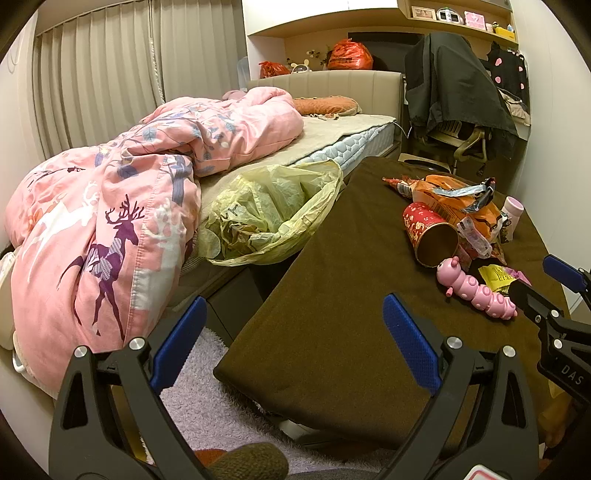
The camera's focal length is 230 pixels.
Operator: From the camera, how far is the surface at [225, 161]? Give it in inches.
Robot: 20.3 inches
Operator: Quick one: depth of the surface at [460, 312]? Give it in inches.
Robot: 8.2 inches
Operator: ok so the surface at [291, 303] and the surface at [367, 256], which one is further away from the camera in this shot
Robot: the surface at [367, 256]
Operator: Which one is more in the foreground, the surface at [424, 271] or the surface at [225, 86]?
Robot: the surface at [424, 271]
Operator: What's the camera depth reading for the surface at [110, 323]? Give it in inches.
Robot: 8.2 inches
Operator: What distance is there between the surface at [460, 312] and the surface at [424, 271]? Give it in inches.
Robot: 3.0 inches
